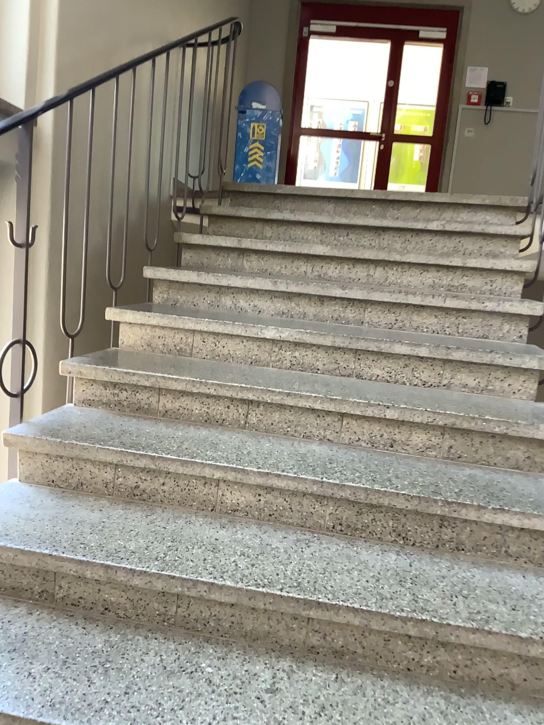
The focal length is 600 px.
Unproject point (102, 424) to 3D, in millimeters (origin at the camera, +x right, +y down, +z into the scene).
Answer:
(-525, 219, 1876)

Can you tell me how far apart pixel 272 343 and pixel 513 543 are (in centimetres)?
107

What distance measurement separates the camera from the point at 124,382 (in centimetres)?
200

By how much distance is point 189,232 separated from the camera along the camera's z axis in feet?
9.70

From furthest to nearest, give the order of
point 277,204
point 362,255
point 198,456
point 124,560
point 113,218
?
point 277,204, point 362,255, point 113,218, point 198,456, point 124,560

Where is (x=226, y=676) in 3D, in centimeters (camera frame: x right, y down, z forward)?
(-9, 68, 128)

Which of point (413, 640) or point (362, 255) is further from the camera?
point (362, 255)

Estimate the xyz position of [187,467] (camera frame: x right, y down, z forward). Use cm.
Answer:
(-23, 31, 168)

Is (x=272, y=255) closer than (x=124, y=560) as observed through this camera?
No

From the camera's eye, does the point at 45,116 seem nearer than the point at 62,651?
No

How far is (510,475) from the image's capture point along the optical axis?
1.73 m

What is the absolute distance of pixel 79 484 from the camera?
177 centimetres

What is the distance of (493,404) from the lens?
188 cm

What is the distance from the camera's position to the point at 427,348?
6.90 ft

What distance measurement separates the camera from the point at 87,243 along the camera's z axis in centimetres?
227

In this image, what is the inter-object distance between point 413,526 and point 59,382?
124 cm

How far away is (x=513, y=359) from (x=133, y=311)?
1381 mm

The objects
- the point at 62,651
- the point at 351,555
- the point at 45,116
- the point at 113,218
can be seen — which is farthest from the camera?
the point at 113,218

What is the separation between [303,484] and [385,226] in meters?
1.79

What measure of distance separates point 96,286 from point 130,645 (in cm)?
137

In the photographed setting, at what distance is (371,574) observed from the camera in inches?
56.6

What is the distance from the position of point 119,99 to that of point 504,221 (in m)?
1.94

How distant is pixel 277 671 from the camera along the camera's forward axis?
1321 mm
